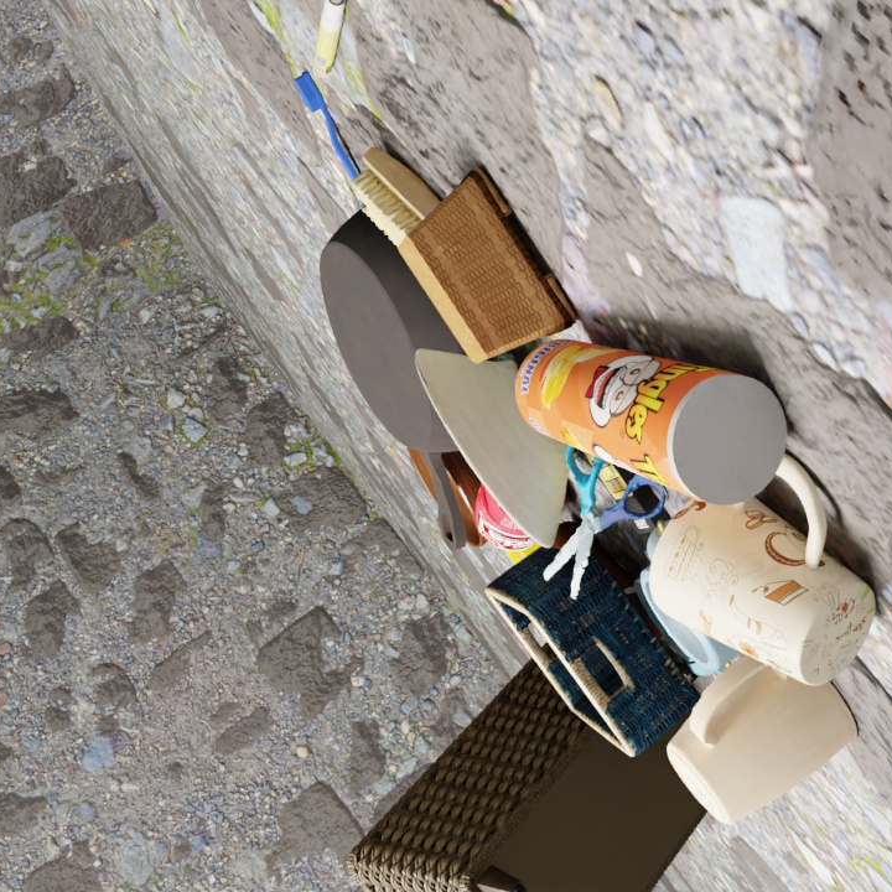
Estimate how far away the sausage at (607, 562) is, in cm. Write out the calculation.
Opposite edges: (558, 531), (656, 625)
Physical size ≈ 12.2 cm
Size in pixels = sqrt((656 - 558)^2 + (625 - 531)^2) = 136 px
Focal length ≈ 1140 px
Distance from the camera = focal length * physical size / size in pixels = 1140 * 12.2 / 136 = 102.3 cm
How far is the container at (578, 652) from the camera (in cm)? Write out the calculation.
Opposite edges: (523, 559), (662, 737)
Physical size ≈ 18.5 cm
Size in pixels = sqrt((662 - 523)^2 + (737 - 559)^2) = 226 px
Distance from the camera = focal length * physical size / size in pixels = 1140 * 18.5 / 226 = 93.3 cm
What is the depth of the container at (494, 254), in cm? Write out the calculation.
Opposite edges: (467, 174), (568, 328)
Physical size ≈ 11.5 cm
Size in pixels = sqrt((568 - 467)^2 + (328 - 174)^2) = 184 px
Distance from the camera = focal length * physical size / size in pixels = 1140 * 11.5 / 184 = 71.2 cm
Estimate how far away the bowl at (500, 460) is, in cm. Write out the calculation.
Opposite edges: (434, 350), (551, 547)
Physical size ≈ 17.1 cm
Size in pixels = sqrt((551 - 434)^2 + (547 - 350)^2) = 229 px
Distance from the camera = focal length * physical size / size in pixels = 1140 * 17.1 / 229 = 85.1 cm
